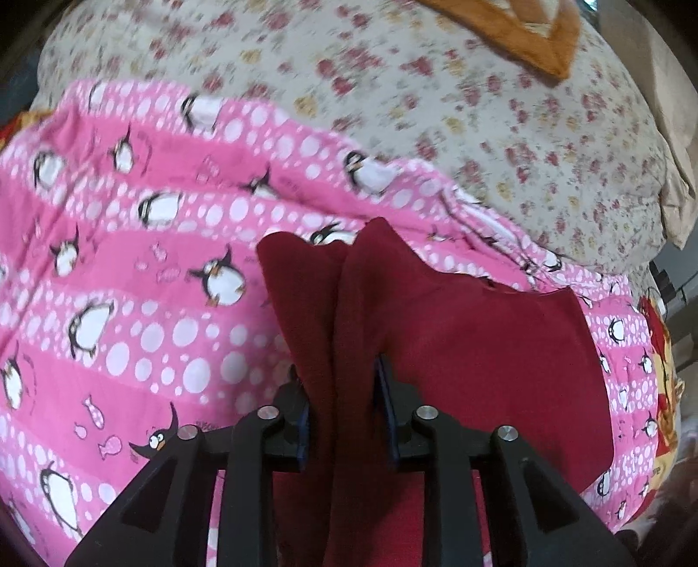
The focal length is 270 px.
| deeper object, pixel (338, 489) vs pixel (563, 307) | Pixel (563, 307) |
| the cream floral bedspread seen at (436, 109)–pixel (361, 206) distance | 0.155 metres |
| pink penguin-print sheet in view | Yes |
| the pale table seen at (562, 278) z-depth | Not visible |
